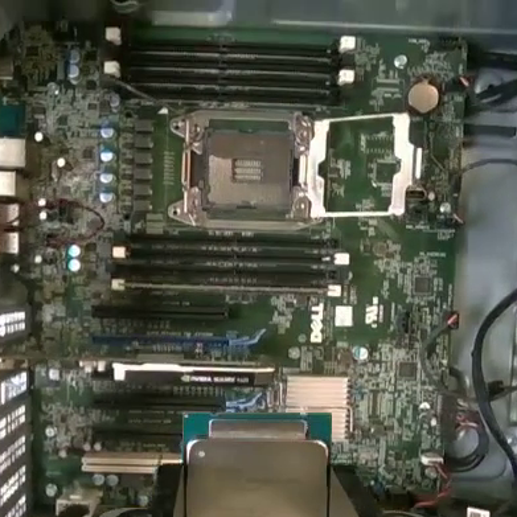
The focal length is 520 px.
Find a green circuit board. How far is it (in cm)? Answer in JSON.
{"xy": [176, 175], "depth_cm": 34.7}
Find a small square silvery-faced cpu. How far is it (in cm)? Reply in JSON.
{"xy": [258, 476], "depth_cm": 15.8}
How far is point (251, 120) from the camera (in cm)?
34.5
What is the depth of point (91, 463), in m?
0.349
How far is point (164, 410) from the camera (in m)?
0.359
